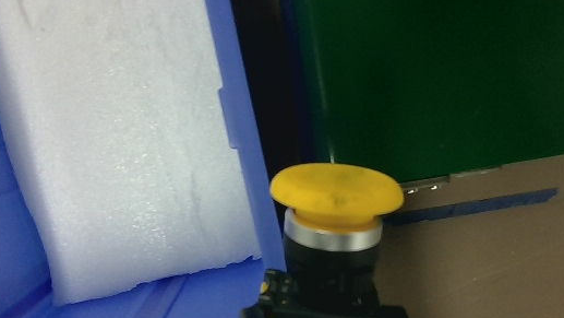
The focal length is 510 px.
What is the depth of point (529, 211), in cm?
39.2
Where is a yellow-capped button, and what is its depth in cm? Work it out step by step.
Position in the image: (332, 198)
Edges: (271, 192), (401, 203)
Span in the image = sqrt((401 - 271)^2 + (203 - 192)^2) = 130 px
True span ≈ 4.2 cm
Distance from the camera = focal length * true span / span in the image = 510 * 4.2 / 130 = 16.5 cm
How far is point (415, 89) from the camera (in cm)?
30.9
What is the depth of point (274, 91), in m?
0.38
